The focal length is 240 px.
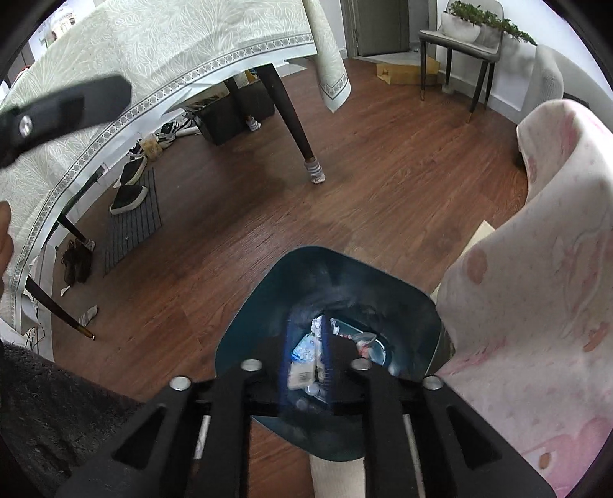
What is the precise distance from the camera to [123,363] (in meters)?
0.56

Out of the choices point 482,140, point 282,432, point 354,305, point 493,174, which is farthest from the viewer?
point 482,140

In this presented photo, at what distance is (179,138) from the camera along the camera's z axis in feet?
3.88

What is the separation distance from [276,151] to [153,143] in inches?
34.87

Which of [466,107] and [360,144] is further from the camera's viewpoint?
[466,107]

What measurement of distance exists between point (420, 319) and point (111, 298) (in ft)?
3.34

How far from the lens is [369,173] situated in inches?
28.87

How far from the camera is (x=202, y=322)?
58.6 centimetres

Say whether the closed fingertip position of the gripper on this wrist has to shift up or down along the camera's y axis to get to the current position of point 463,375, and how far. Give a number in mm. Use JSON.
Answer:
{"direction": "down", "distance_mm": 42}

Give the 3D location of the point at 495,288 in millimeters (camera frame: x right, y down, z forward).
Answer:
(125, 20, 117)

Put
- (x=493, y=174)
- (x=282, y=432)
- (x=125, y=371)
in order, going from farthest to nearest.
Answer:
(x=493, y=174) → (x=125, y=371) → (x=282, y=432)

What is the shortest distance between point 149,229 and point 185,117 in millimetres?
959

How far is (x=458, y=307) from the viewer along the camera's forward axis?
0.542ft

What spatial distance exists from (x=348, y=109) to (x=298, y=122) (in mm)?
592

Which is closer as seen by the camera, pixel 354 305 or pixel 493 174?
pixel 354 305

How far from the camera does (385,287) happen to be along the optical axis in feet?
0.94

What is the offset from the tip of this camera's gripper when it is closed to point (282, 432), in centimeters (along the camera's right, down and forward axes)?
(-2.6, 15.7, 7.8)

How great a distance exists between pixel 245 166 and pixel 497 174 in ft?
3.34

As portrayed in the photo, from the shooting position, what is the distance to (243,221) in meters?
0.72

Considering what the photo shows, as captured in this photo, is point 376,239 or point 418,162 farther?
point 418,162

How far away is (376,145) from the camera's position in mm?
804

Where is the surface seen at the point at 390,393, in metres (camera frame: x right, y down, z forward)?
(0.027, 0.042, 0.061)

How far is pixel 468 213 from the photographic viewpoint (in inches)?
23.57

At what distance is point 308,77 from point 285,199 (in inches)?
49.03

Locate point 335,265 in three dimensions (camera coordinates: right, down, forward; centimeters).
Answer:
(4.0, 1.0, 31.4)

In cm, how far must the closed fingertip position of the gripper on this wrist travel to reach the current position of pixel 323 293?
29.4

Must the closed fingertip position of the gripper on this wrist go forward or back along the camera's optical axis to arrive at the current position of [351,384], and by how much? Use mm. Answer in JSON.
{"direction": "back", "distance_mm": 56}
